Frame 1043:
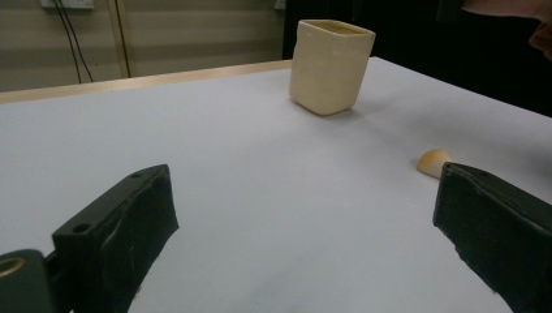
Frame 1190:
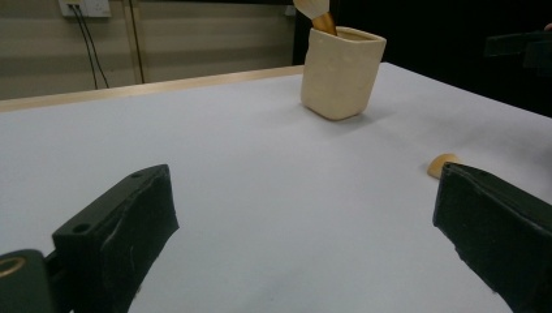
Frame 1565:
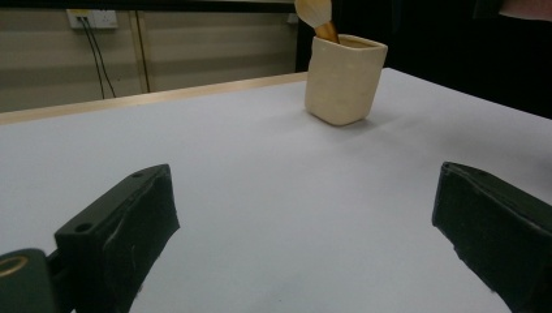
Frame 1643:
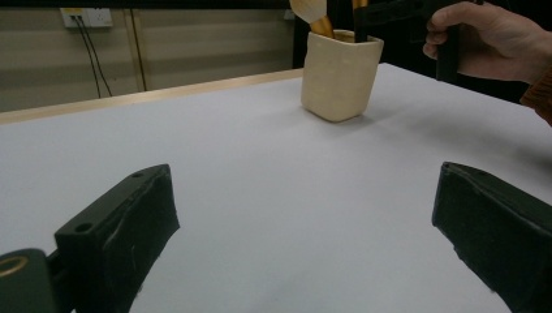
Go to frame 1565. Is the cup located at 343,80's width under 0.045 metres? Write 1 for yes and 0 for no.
0
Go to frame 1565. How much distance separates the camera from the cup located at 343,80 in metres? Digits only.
0.362
